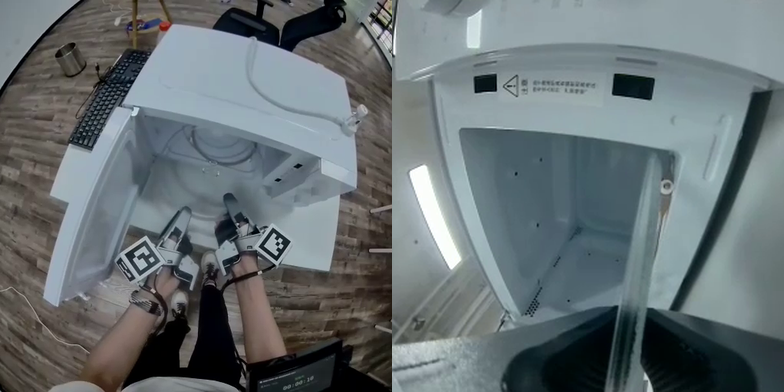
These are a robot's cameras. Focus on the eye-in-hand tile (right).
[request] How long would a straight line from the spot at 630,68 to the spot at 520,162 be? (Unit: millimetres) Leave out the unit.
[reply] 185
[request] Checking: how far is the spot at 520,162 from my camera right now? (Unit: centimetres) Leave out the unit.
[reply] 24.0
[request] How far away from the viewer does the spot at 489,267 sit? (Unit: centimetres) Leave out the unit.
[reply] 22.3
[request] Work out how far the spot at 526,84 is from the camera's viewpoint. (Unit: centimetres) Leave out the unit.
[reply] 11.0
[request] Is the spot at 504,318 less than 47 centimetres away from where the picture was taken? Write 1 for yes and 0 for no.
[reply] 1
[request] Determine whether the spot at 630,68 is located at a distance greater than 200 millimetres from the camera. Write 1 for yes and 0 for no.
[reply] 0
